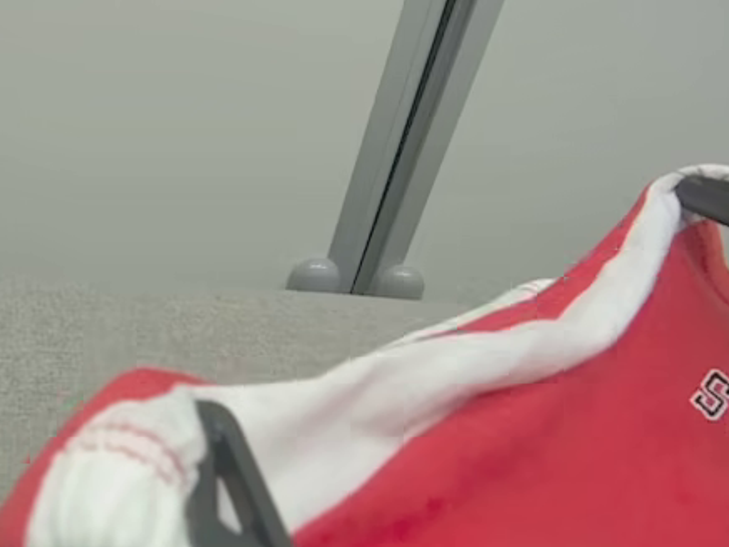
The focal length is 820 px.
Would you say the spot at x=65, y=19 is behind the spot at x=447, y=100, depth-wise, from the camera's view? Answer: No
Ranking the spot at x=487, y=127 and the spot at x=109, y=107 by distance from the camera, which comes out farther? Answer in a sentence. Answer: The spot at x=487, y=127 is further.
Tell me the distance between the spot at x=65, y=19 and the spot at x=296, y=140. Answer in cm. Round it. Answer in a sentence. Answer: They're about 17 centimeters apart.
